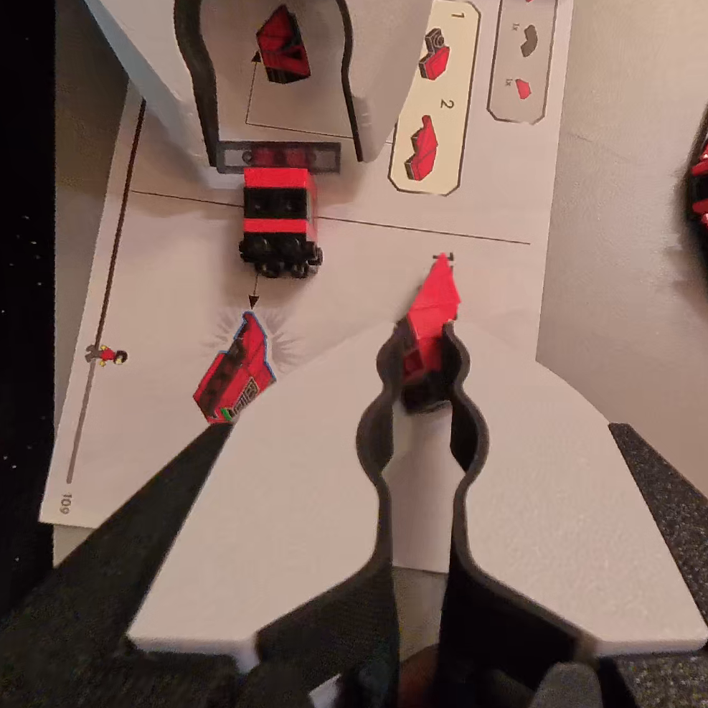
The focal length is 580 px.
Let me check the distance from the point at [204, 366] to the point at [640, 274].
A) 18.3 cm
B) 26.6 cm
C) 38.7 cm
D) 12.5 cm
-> D)
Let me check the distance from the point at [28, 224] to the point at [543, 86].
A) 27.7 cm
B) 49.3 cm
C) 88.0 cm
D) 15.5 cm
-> D)
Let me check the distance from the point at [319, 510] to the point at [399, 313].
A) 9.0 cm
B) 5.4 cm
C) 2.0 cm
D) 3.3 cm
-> A)
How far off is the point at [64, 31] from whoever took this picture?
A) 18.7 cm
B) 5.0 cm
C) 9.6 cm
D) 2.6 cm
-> A)
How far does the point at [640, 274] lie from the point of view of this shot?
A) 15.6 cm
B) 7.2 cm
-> A)
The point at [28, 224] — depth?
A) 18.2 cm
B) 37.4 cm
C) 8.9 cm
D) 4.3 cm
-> A)
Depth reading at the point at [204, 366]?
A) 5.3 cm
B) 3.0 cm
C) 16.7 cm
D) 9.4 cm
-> C)
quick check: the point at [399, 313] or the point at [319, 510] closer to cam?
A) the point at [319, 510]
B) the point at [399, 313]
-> A)
